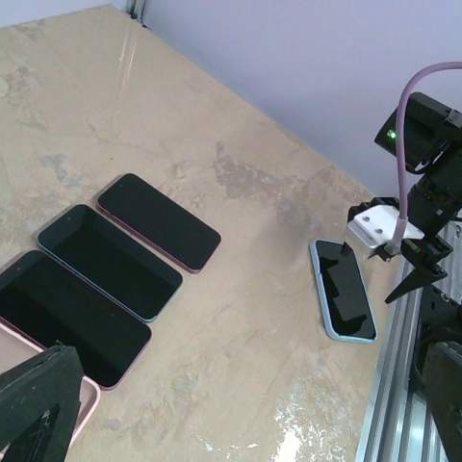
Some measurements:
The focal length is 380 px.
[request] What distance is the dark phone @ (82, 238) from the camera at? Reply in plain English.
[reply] The depth is 39.6cm.
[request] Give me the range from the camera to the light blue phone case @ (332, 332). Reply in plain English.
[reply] Approximately 46.7cm.
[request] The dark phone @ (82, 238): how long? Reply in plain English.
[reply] Probably 14.5cm.
